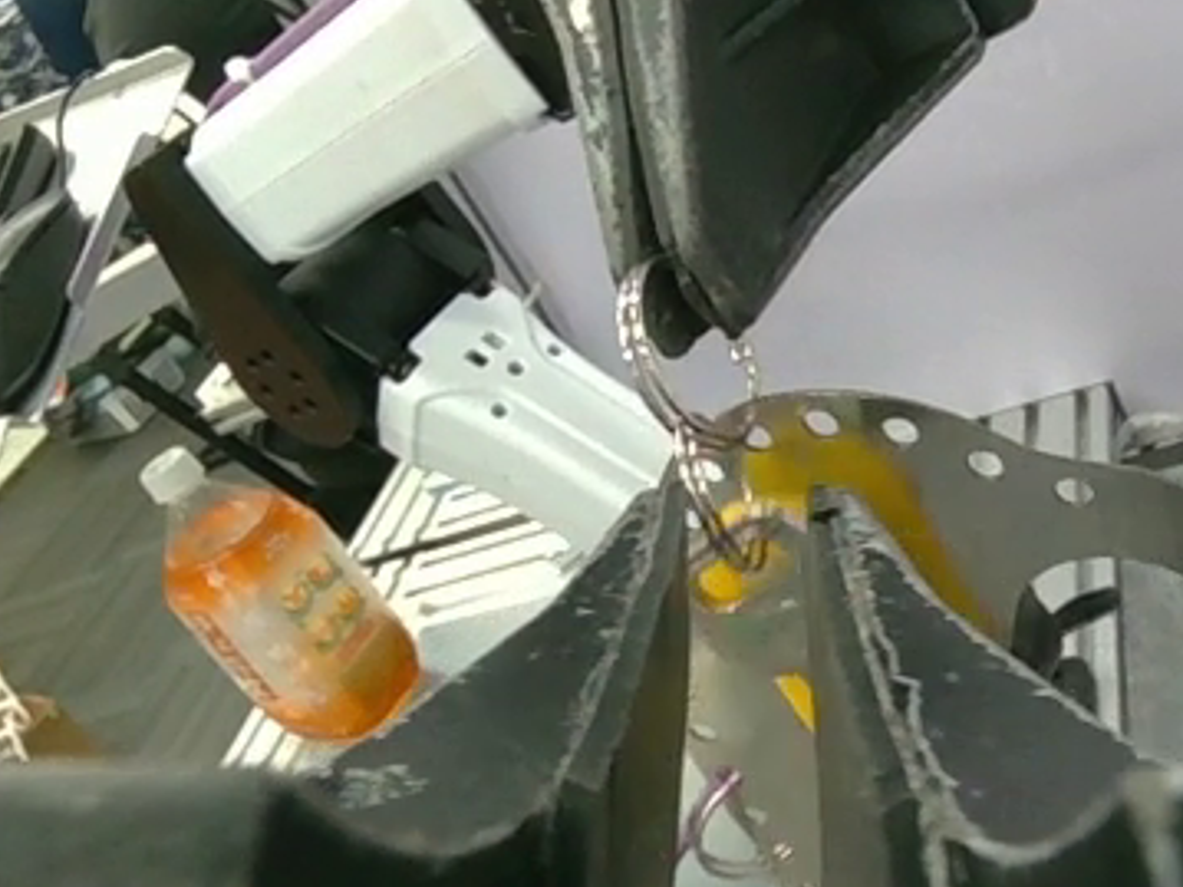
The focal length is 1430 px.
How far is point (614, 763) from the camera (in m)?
0.079
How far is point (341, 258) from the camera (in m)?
0.516
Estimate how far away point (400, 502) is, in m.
1.085
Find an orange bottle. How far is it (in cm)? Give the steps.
Location: (278, 605)
Opposite edges: (207, 645), (330, 536)
Apparent span = sqrt((330 - 207)^2 + (645 - 536)^2) = 164 px
Physical span: about 9.0 cm
Distance = focal length * physical span / apparent span = 1430 * 9.0 / 164 = 78.5 cm
